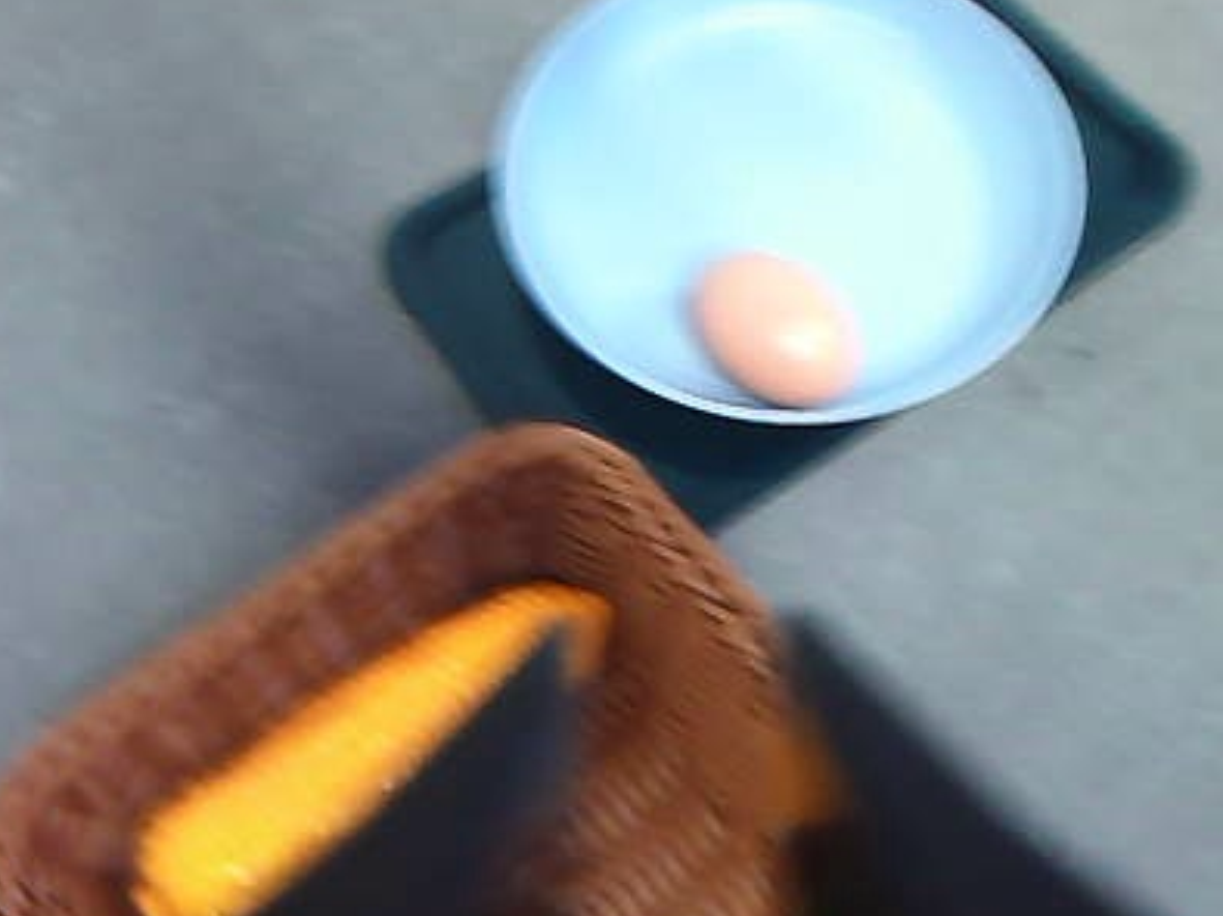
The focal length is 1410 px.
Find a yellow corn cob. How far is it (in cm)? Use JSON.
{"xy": [243, 830], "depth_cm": 8.7}
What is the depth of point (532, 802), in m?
0.11
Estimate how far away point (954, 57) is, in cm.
54.1
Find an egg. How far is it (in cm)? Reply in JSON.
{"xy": [774, 327], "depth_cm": 45.6}
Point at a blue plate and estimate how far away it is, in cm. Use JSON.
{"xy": [811, 107], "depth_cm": 54.5}
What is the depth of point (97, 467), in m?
0.47
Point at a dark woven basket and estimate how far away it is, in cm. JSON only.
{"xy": [665, 877], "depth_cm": 38.9}
